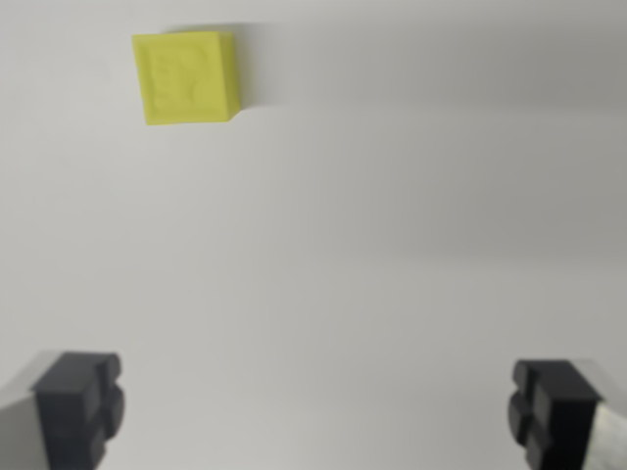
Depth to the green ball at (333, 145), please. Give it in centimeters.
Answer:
can't see any green ball
What depth does the camera see the tabletop at (372, 225) at? Give it in centimeters.
Answer:
39.3
